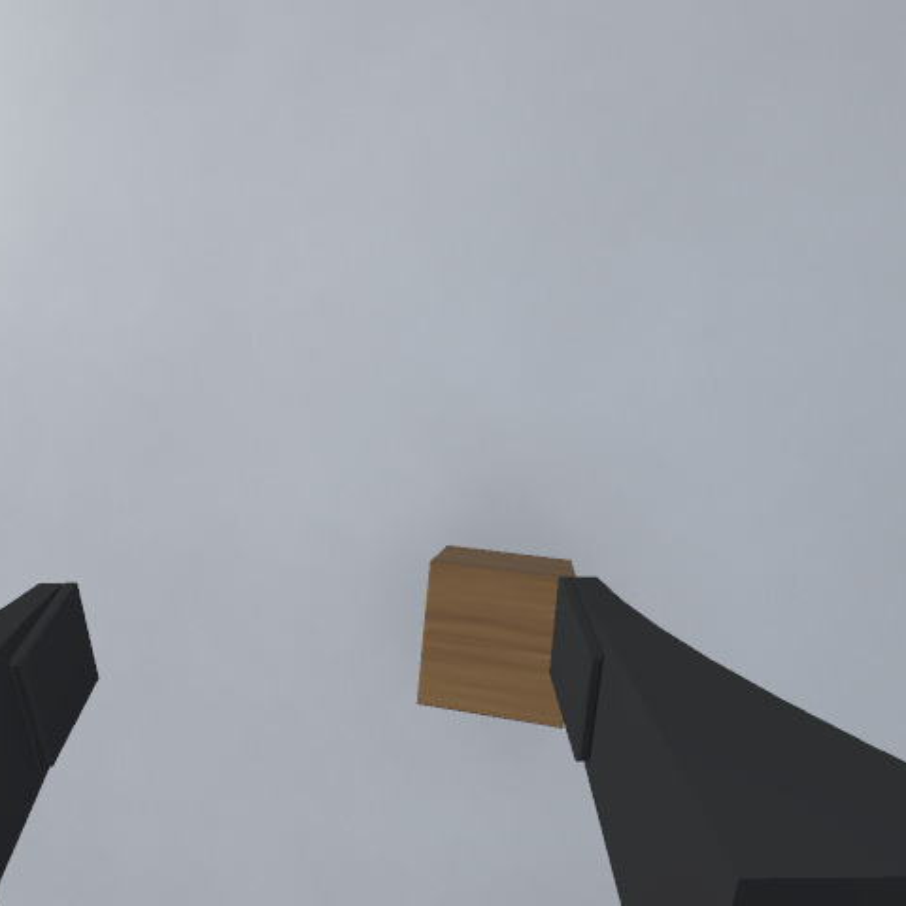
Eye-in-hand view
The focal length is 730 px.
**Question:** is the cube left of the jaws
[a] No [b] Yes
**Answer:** a

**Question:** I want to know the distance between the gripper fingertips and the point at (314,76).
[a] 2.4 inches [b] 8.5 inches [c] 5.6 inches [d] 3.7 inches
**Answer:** c

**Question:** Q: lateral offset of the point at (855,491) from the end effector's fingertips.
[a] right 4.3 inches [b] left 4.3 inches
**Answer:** a

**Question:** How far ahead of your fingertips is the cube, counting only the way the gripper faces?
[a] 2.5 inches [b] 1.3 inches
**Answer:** b

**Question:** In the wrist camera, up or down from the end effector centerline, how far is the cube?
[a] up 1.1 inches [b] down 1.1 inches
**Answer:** b

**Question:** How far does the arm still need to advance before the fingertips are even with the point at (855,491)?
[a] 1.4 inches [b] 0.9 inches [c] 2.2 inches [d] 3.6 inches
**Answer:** c

